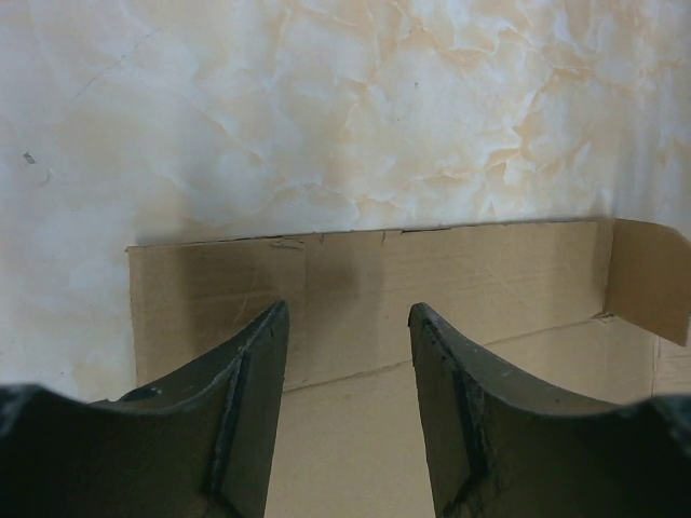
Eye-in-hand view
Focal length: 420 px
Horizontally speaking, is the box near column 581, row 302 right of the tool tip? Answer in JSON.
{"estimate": true}

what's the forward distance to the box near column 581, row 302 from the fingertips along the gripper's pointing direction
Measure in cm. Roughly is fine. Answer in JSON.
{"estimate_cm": 6}

